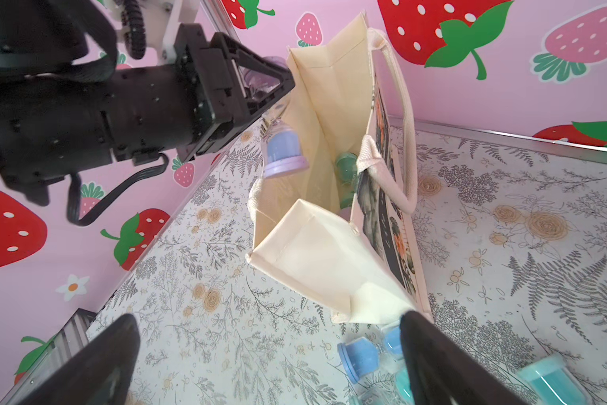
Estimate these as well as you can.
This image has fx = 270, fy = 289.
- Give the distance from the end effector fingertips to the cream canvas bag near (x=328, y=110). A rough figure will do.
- 37 cm
